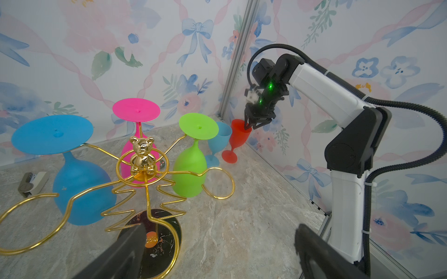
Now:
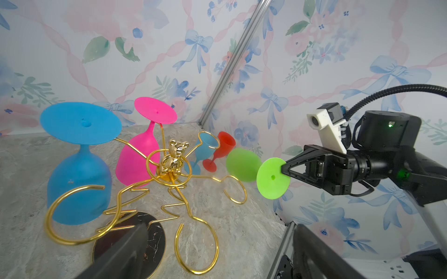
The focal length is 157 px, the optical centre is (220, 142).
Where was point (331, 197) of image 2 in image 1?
[385, 178]
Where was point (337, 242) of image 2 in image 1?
[400, 234]
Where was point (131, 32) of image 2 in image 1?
[127, 39]
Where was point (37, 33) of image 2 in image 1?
[50, 63]
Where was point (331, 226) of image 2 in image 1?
[388, 214]
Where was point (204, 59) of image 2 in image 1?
[208, 46]
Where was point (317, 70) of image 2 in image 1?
[344, 19]
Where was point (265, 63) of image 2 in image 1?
[277, 31]
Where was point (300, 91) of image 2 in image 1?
[324, 53]
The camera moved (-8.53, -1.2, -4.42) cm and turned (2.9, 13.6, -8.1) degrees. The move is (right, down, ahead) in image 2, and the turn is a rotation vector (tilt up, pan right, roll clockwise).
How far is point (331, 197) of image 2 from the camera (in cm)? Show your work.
In image 1: (385, 178)
Lens distortion: small
With the camera's turn undone = (385, 178) rotated by (-2.9, -13.6, 8.1) degrees = (317, 196)
Parallax in x = 317 - 331 = -14 px
Pixels from centre = 317 - 220 = 97 px
Depth = (focal length * move right - pixels from centre * move ahead) / parallax = (157 * (-8.53) - 97 * (-4.42)) / (-14) = (-1339.21 - (-428.74)) / (-14) = -910.47 / (-14) = 65.0 cm
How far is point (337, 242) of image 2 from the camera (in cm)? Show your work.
In image 1: (400, 234)
Lens distortion: small, but non-square pixels can throw off triangulation
Depth by eye: about 67.8 cm
